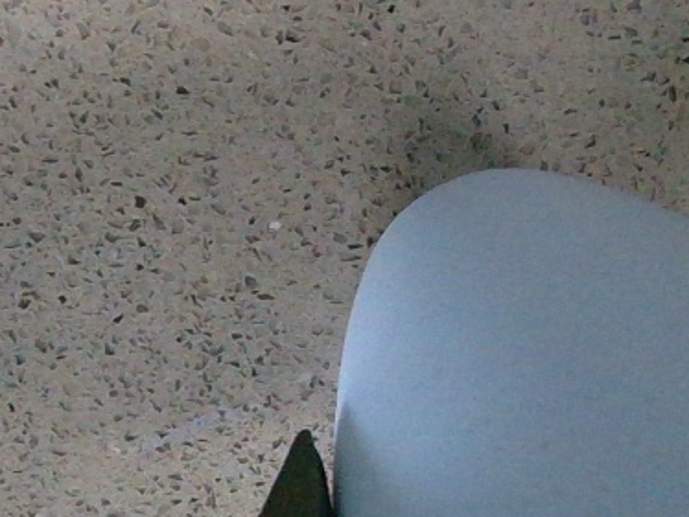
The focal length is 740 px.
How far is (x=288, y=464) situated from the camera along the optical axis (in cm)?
8.9

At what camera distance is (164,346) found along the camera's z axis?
0.168m

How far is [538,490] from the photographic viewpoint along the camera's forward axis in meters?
0.063

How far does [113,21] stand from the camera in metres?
0.159

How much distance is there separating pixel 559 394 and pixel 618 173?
11.1 centimetres

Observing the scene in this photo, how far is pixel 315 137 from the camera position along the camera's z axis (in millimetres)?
164

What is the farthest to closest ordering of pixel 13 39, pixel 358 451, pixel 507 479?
pixel 13 39, pixel 358 451, pixel 507 479

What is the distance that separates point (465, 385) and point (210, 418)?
0.342 ft

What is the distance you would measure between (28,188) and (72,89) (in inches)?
0.97

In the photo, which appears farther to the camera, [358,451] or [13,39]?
[13,39]

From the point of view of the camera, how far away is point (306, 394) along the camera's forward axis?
171 millimetres

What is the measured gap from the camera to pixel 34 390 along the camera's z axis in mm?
168

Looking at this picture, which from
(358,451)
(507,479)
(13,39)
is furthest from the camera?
(13,39)

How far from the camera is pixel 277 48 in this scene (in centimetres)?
16.2

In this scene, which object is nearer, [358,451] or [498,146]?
[358,451]

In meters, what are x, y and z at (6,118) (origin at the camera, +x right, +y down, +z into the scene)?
(-0.076, -0.032, 0.160)

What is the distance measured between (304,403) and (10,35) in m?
0.107

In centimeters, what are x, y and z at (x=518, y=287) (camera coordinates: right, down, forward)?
(2.0, 0.4, 9.0)

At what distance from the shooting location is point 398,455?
0.078 m

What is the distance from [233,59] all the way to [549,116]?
7.0cm

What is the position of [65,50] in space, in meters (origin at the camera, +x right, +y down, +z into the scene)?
(-0.062, -0.046, 0.159)

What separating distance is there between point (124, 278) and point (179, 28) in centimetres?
5.7

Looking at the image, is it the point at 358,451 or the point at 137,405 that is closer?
the point at 358,451
